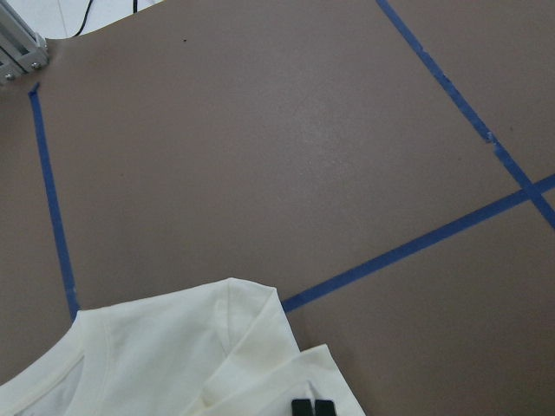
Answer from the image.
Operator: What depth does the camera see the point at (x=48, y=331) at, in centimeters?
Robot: 34.6 cm
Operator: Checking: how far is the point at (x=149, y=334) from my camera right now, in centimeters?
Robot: 33.0 cm
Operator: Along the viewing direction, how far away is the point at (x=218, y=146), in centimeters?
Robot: 39.6 cm
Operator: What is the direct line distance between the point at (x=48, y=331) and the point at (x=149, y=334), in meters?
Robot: 0.094 m
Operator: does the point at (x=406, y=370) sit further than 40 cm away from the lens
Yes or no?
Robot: no
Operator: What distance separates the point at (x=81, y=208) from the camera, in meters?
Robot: 0.392 m
